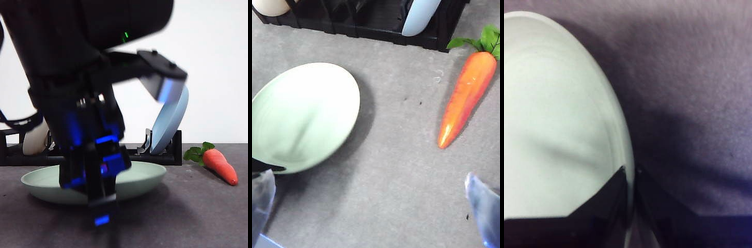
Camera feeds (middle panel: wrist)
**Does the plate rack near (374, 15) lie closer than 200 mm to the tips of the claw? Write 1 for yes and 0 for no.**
0

